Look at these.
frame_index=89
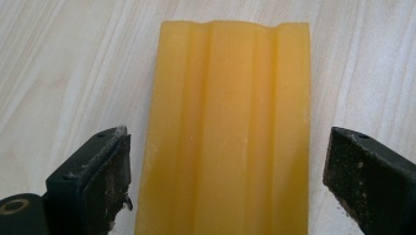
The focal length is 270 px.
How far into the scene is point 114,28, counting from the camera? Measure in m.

0.167 m, roughly.

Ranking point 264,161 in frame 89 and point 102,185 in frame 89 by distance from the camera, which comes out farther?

The more distant is point 264,161 in frame 89.

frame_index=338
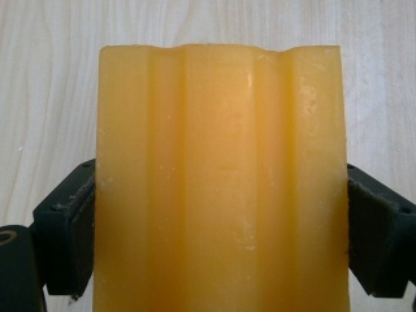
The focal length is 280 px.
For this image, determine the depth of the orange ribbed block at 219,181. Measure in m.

Maybe 0.072 m.

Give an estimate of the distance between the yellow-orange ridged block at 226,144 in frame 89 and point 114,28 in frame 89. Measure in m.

Approximately 0.109 m.

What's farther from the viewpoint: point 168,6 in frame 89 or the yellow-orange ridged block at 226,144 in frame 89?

Point 168,6 in frame 89 is farther.

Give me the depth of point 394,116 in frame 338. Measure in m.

It's about 0.202 m away.

